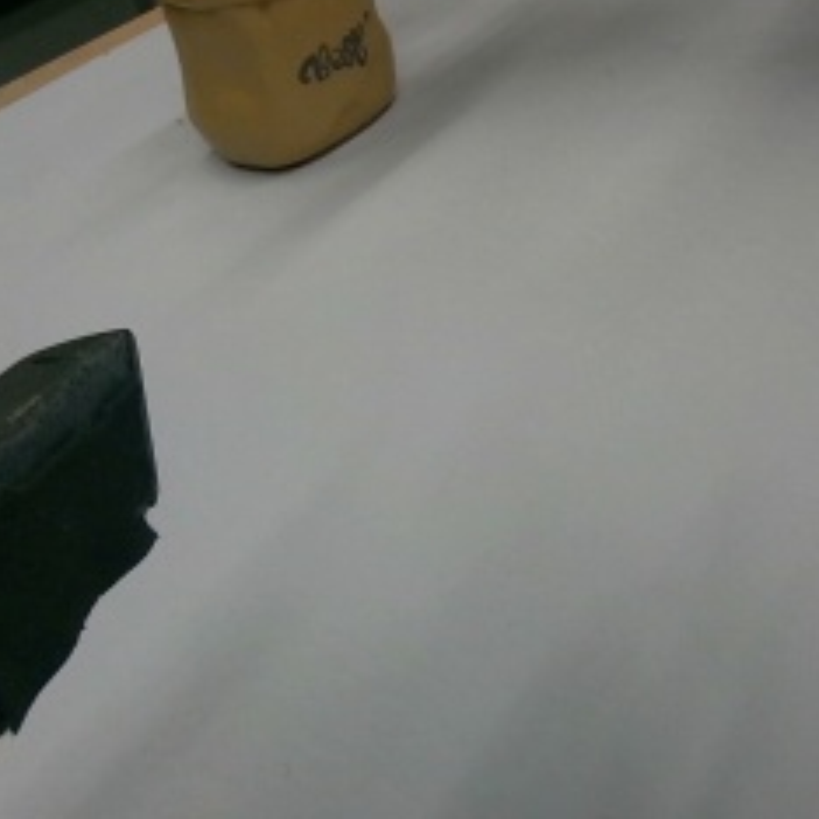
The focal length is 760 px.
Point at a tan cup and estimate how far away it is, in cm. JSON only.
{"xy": [278, 68], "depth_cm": 26.4}
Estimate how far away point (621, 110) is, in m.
0.282
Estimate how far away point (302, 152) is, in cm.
28.5
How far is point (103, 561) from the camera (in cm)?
8.4
